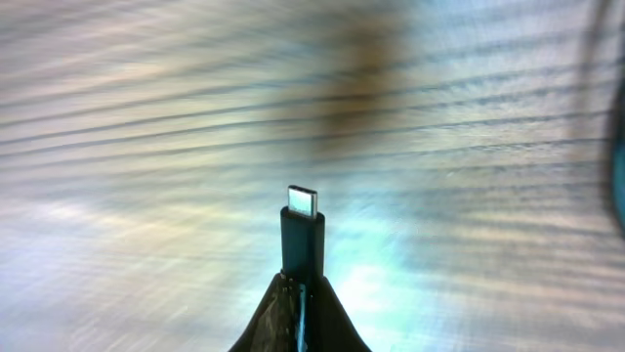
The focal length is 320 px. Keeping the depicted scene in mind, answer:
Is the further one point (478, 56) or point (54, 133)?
point (54, 133)

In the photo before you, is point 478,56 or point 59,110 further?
point 59,110

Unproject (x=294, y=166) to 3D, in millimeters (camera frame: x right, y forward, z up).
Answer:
(-6, 123, 3)

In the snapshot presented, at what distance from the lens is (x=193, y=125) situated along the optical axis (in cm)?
12.1

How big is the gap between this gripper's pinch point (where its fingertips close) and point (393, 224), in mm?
49

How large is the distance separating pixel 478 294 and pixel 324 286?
9.0 centimetres

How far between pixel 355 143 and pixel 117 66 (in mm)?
92

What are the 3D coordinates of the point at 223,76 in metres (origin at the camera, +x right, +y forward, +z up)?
(-0.031, 0.112, 0.035)

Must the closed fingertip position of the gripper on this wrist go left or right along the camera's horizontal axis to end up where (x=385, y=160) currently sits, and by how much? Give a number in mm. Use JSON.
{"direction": "right", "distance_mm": 28}

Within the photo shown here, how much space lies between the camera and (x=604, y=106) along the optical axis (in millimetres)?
99

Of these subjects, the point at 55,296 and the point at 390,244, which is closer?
the point at 390,244

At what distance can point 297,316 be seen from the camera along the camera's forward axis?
0.074 m

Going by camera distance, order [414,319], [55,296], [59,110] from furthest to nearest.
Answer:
1. [55,296]
2. [414,319]
3. [59,110]

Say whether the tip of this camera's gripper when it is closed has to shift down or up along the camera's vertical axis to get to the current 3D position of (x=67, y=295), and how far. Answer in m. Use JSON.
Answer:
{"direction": "down", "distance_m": 0.032}

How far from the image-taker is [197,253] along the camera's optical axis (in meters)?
0.148

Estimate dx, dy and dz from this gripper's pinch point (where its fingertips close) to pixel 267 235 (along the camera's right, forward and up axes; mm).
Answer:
(-18, 43, 9)

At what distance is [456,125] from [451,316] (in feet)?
0.293

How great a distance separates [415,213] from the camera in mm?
124

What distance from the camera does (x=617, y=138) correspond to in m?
0.101

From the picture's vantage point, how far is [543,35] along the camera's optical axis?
94mm

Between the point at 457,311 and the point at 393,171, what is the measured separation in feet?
0.248

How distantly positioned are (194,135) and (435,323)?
0.135m

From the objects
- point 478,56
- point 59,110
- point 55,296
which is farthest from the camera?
point 55,296

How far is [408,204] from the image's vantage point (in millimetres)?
123

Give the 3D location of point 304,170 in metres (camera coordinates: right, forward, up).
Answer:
(-0.002, 0.123, 0.002)

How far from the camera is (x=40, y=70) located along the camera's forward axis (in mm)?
120

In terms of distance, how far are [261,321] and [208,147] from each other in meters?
0.078
